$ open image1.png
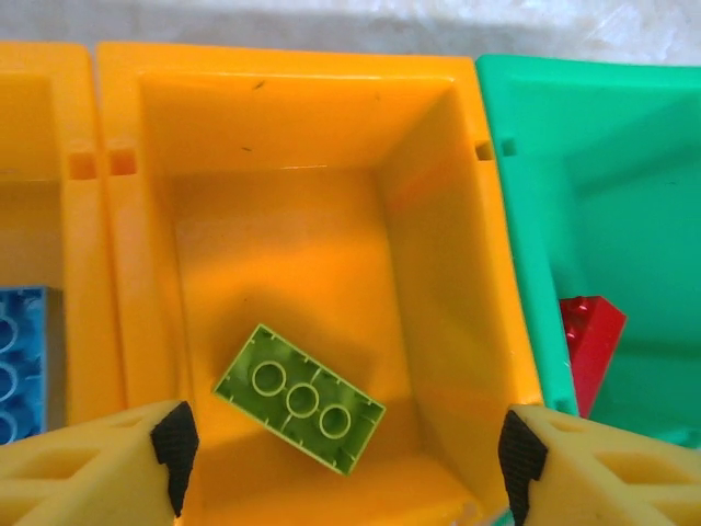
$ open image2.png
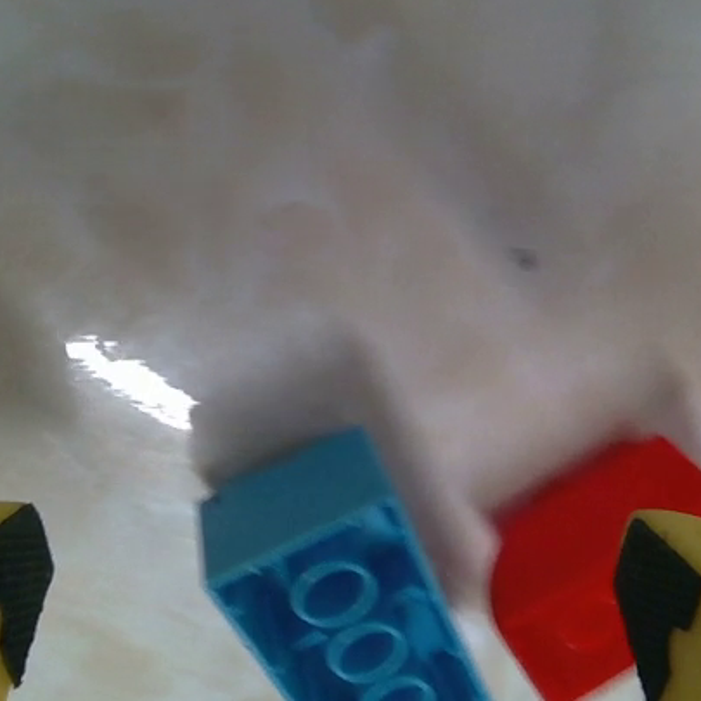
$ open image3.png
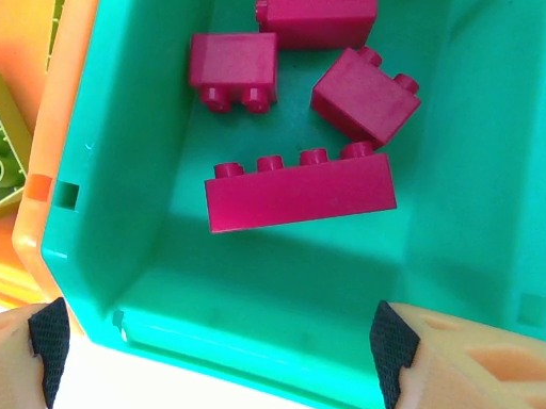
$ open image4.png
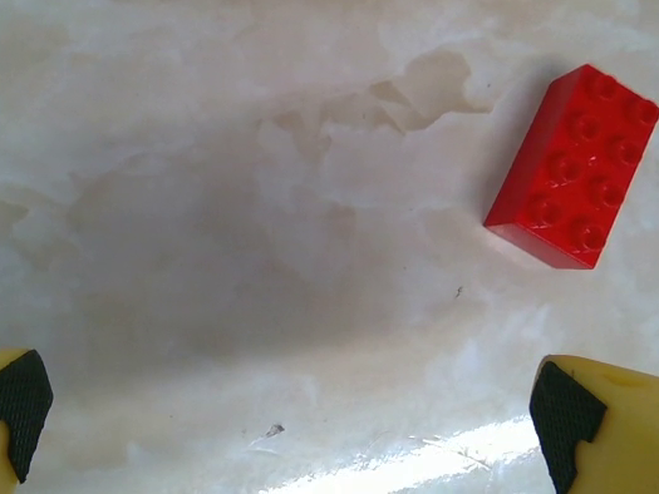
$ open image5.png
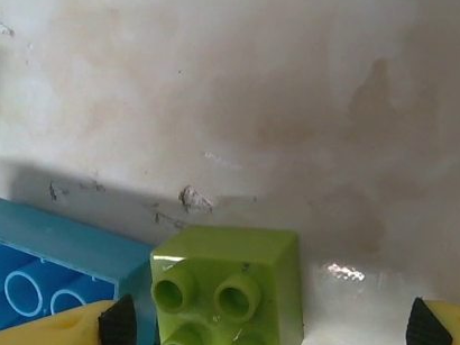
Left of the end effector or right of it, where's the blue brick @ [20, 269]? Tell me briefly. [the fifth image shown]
Looks like left.

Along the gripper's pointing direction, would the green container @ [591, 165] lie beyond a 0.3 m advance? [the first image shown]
no

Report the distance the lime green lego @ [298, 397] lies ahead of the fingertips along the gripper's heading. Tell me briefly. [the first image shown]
Something like 0.061 m.

